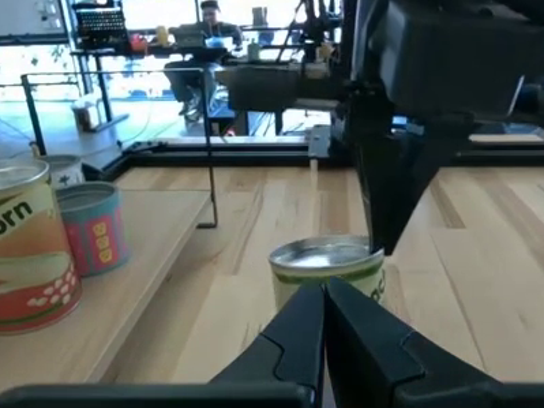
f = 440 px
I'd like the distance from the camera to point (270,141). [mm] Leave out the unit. 783
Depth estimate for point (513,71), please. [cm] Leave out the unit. 16.3
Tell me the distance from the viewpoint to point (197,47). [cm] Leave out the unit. 340.6
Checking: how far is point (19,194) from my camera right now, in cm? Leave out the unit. 26.6
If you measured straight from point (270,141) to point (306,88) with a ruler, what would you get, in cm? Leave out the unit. 56.5
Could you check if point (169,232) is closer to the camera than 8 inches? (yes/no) no
